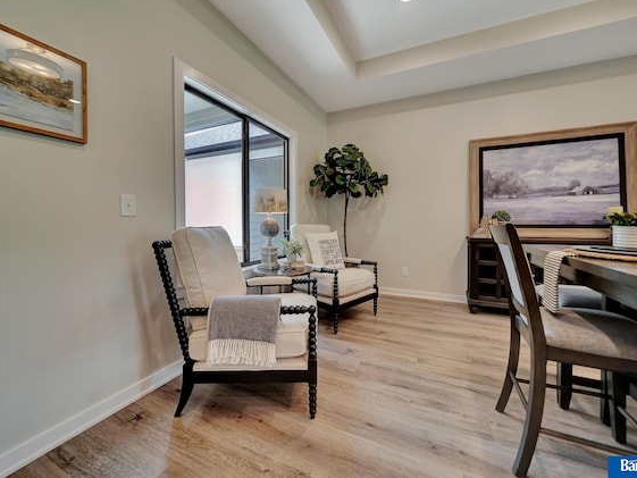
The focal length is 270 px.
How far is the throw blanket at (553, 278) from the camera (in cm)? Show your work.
Endpoints: (564, 250), (547, 310)
True span ≈ 28.3 cm
Apparent span = √((564 - 547)² + (310 - 250)²) = 62 px
Depth = focal length × true span / apparent span = 270 × 28.3 / 62 = 123.2 cm
